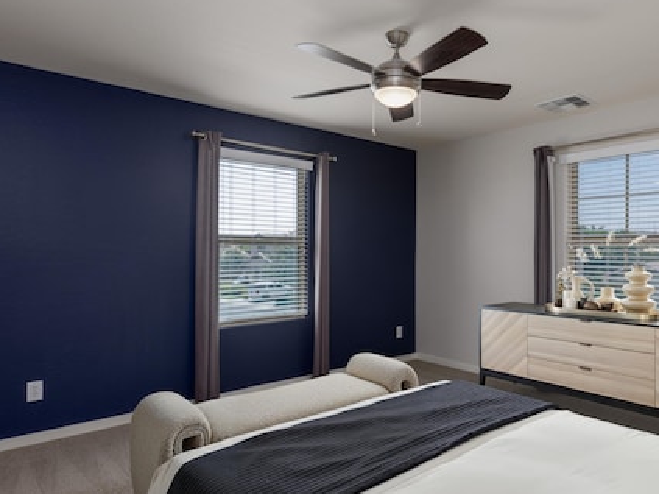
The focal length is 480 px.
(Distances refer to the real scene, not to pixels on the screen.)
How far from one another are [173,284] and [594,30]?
136 inches

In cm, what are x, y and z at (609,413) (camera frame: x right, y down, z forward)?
(228, 135, 369)

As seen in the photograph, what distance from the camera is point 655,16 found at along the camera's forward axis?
8.09 ft

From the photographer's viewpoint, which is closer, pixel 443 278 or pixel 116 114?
pixel 116 114

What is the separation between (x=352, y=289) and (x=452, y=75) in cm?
253

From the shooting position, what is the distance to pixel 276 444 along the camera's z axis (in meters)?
1.80

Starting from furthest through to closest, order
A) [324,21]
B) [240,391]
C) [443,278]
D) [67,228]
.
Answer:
[443,278] → [240,391] → [67,228] → [324,21]

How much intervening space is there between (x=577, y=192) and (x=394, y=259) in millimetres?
2072

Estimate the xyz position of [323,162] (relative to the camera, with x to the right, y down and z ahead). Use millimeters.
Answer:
(-49, -821, 4740)

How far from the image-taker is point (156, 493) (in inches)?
68.7

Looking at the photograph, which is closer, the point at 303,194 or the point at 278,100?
the point at 278,100

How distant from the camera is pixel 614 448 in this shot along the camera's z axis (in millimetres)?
1698

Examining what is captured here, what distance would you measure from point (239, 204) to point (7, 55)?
6.26 ft

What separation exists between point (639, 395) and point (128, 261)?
3.89 meters

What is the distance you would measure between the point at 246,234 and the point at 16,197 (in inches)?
68.7

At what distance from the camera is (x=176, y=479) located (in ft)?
5.45

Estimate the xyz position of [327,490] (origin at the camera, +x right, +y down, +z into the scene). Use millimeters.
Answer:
(-2, 743, 1440)

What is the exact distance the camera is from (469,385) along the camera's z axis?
2.53 metres

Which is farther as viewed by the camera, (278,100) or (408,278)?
(408,278)

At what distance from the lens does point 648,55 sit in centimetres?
295

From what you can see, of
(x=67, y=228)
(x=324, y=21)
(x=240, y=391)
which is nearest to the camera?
(x=324, y=21)

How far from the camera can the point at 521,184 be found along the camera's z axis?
15.2 feet

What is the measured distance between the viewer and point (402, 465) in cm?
159
